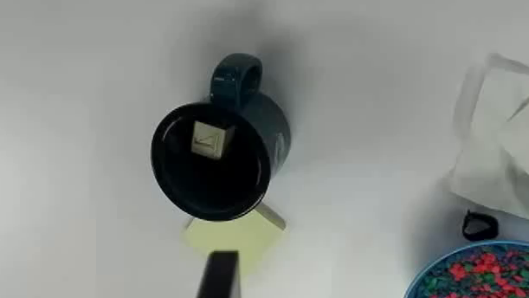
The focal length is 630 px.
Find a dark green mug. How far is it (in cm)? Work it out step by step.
Position in the image: (222, 138)
Edges: (171, 200), (272, 100)
Apparent span = √((272 − 171)² + (200 − 100)²) = 142 px
Physical span ≈ 12.7 cm
Depth = focal length × physical span / apparent span = 630 × 12.7 / 142 = 56.3 cm
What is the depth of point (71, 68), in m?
0.632
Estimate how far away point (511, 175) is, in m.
0.562
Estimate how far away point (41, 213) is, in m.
0.709
